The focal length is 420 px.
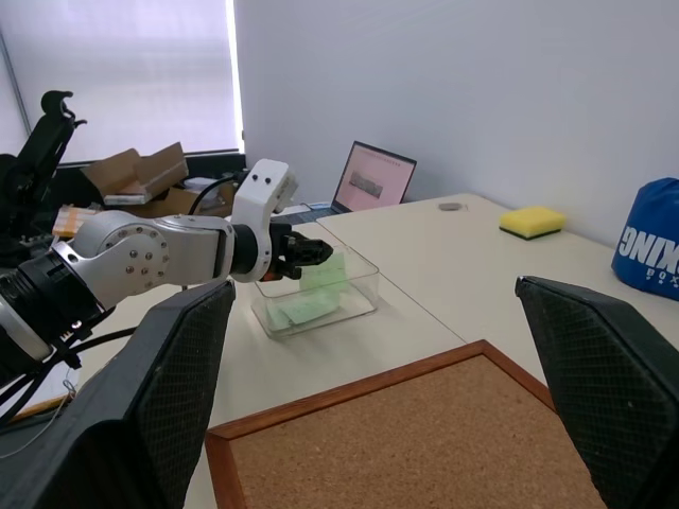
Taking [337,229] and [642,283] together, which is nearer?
[642,283]

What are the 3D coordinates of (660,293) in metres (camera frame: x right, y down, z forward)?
(0.440, 0.055, 0.556)

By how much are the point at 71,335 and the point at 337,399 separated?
0.224m

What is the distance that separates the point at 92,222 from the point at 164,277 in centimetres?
6.9

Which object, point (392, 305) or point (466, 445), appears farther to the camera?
point (392, 305)

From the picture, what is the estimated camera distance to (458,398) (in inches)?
14.94

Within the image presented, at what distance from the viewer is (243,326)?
1.686ft

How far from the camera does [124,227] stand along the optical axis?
12.19 inches

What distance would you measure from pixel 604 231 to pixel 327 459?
2.177ft

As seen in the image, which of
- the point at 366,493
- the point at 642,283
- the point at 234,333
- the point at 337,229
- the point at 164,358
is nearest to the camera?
the point at 164,358

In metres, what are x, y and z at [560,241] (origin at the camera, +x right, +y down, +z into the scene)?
(0.401, -0.020, 0.735)

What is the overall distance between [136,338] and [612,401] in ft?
0.263

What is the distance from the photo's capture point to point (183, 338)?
0.234 feet

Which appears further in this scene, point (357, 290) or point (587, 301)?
point (357, 290)

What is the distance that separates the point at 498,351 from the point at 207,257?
1.020 ft

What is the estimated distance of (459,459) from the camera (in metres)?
0.318

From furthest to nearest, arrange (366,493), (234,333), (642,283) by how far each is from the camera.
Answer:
(642,283) > (234,333) > (366,493)

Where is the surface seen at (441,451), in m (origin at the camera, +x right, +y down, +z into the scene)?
(0.085, 0.157, 0.326)

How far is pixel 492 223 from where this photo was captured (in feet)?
2.713

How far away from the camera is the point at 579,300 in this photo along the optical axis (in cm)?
7.8

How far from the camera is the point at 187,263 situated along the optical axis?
35.7cm

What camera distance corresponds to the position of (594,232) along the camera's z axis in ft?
2.455
